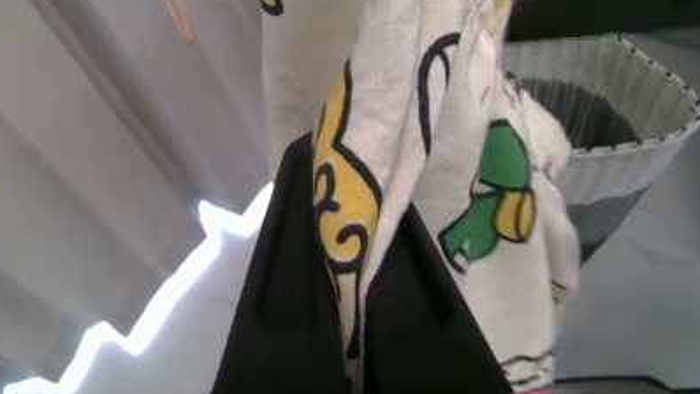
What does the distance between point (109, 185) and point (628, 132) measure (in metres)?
0.980

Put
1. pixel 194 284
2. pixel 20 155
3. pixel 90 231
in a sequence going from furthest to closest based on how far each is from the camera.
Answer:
1. pixel 194 284
2. pixel 90 231
3. pixel 20 155

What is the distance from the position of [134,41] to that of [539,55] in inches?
29.56

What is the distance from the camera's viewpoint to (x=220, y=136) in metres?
1.266

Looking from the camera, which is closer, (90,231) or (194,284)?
(90,231)

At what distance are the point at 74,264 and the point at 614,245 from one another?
44.17 inches

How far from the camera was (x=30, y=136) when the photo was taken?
3.138 ft

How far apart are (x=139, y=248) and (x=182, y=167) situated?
0.206 m

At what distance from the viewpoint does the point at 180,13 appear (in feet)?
3.474

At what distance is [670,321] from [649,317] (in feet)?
0.113

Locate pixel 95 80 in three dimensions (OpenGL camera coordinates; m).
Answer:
(-0.471, 0.217, -1.000)

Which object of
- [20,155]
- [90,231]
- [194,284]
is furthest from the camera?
[194,284]

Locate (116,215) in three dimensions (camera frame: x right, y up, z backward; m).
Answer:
(-0.494, -0.040, -1.164)

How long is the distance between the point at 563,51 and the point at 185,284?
3.161ft

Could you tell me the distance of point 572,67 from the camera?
1083 millimetres

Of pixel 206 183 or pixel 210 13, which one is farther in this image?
pixel 206 183

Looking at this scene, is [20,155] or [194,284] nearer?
[20,155]

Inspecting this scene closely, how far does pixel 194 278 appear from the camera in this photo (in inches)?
54.18

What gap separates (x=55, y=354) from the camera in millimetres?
1208

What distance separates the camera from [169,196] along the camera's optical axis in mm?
1245

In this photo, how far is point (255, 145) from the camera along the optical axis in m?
1.357

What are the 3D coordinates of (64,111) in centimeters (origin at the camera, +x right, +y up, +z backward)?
(-52.1, 15.5, -97.9)

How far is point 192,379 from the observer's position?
4.073 feet
